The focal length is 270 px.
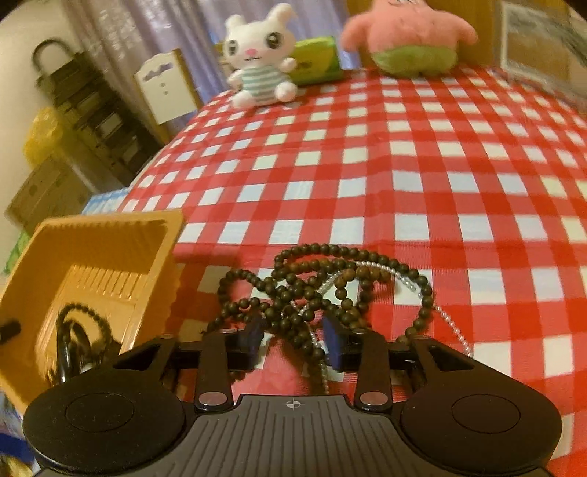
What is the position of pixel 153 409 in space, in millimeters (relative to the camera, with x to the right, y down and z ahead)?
(-31, 35, 49)

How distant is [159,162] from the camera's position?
428 mm

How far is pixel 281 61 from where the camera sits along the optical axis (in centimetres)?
36.3

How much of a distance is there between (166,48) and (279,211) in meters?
1.679

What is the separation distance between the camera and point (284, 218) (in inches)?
10.07

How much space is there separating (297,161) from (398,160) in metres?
0.116

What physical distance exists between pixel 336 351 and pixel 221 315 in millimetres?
128

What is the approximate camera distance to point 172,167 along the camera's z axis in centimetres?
39.8

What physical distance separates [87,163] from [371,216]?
1.999 m

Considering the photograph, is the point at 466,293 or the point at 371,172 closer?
the point at 466,293

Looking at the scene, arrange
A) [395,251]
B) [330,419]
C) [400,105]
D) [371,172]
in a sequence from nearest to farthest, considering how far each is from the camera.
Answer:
[330,419], [395,251], [371,172], [400,105]

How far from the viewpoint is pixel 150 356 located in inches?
3.01

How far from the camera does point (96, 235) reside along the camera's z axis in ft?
0.780

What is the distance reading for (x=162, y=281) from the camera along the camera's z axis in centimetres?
17.9

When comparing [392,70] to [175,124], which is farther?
[175,124]

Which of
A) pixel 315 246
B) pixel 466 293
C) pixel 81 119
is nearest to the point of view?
pixel 466 293

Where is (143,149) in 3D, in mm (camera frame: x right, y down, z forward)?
(-1227, -854, 1902)

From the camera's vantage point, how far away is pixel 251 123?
16.13 inches

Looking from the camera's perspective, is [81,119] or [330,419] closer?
[330,419]

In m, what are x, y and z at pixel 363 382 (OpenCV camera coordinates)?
(0.018, 0.033, 0.064)

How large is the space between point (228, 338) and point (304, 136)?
0.310 m

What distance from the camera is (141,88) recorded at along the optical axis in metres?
1.178

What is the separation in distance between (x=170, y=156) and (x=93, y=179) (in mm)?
1612
